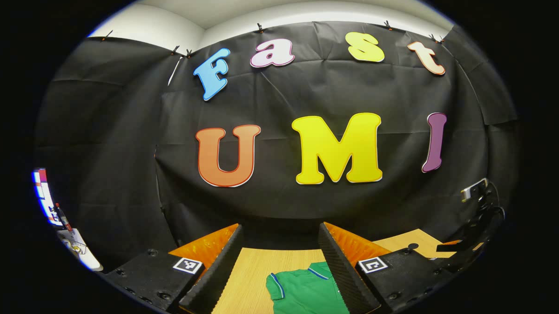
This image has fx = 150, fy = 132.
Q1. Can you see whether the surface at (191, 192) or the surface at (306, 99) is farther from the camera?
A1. surface at (191, 192)

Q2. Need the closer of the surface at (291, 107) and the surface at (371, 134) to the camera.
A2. surface at (371, 134)

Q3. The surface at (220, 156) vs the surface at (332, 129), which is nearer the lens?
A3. surface at (332, 129)

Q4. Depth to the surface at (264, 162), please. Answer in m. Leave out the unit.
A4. 0.569

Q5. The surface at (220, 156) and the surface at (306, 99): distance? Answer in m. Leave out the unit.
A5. 0.443

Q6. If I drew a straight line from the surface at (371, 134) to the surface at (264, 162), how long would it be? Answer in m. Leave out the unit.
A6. 0.422

